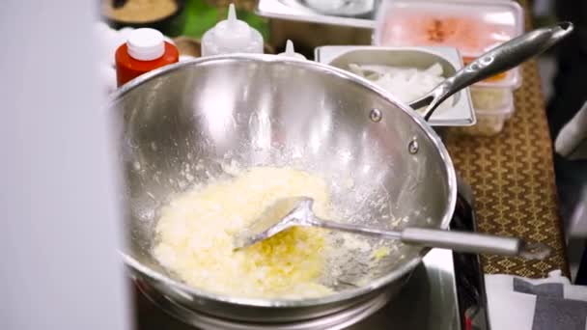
Give an estimate of the distance between the large stainless steel wok at x=280, y=136 and the metal spoon in bowl at x=409, y=236.

Approximately 1 ft

which one is more distant the metal tray at x=407, y=60 or the metal spoon in bowl at x=409, y=236

The metal tray

Quick one: the point at x=446, y=262 nearer the lens than the point at x=4, y=138? Return a boolean.

False

Between the point at x=63, y=267 and the large stainless steel wok, which is nearer the lens?

The point at x=63, y=267

Could you work out the distance between the point at x=163, y=18 and the point at x=446, y=262?

Approximately 2 ft

Tell me if the point at x=163, y=18 is beyond 3 ft from the camera. Return a boolean.

True

How much distance lies between the metal tray at x=407, y=60 and the point at x=63, y=267, point to point?

Approximately 3 ft

